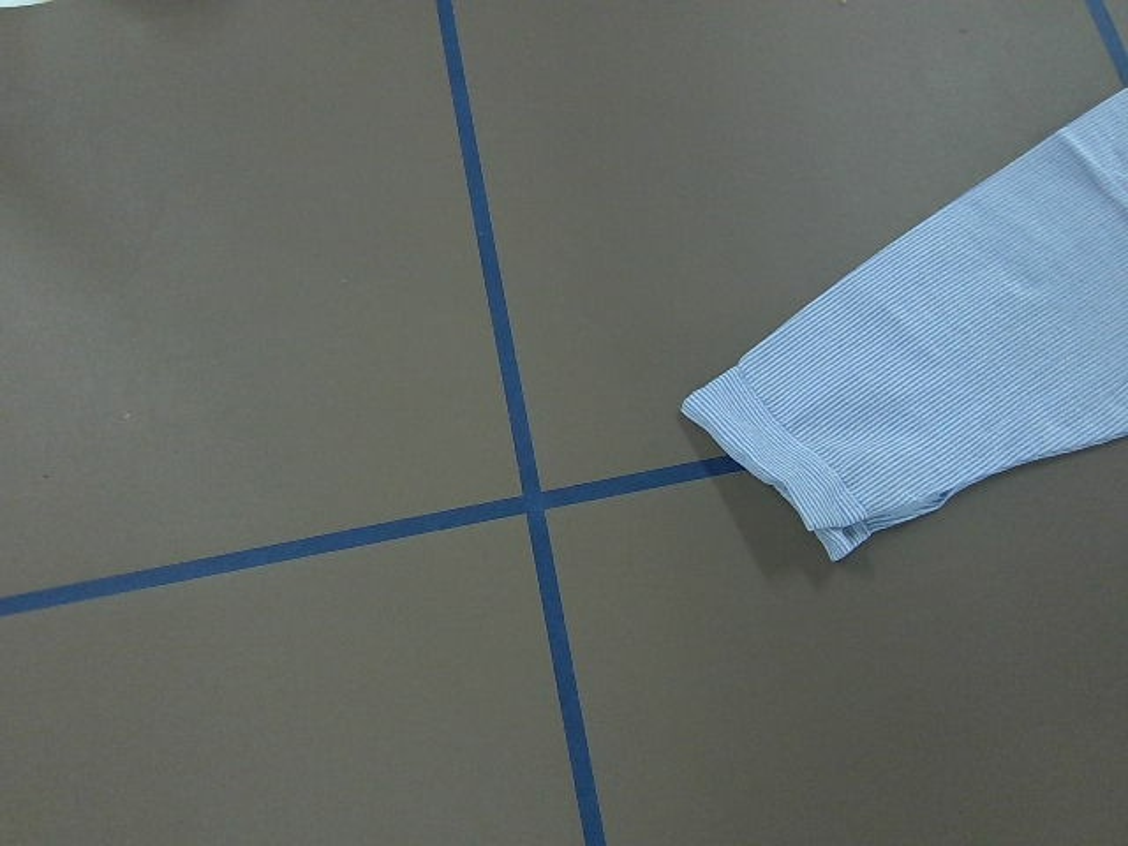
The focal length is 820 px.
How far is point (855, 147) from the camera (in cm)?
48.8
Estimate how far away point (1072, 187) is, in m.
0.475
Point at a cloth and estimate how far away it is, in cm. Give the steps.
Location: (964, 360)
Opposite edges: (898, 240), (1042, 457)
Size in the image = sqrt((1042 - 898)^2 + (457 - 240)^2) = 260 px
True size: about 14.2 cm
Distance from the camera = focal length * true size / size in the image = 820 * 14.2 / 260 = 44.8 cm
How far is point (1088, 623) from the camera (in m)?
0.412
